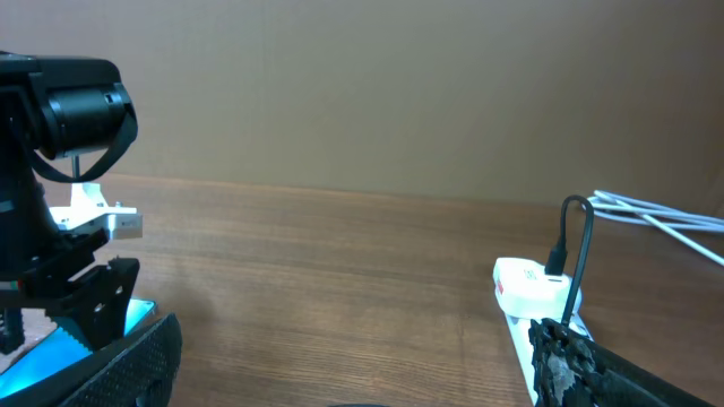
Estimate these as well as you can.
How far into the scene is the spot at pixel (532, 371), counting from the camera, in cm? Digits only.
30.0
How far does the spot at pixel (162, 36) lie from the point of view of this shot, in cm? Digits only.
57.0
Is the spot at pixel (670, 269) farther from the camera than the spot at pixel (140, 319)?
yes
